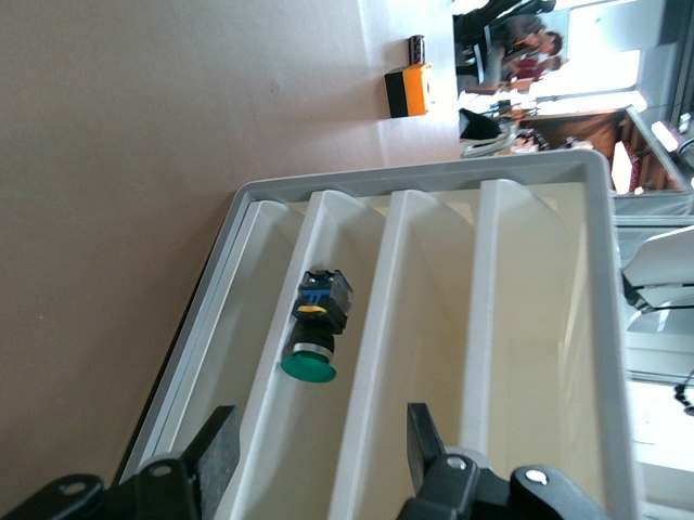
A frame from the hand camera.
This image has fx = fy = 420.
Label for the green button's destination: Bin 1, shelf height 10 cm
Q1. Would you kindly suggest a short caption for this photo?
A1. Green push button in a divided tray

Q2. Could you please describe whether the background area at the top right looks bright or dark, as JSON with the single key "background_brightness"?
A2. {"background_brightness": "bright"}

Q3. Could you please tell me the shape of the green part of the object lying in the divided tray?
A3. Round, like a disc

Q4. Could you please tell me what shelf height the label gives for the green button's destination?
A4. 10 cm

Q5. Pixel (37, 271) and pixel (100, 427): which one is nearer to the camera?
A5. pixel (37, 271)

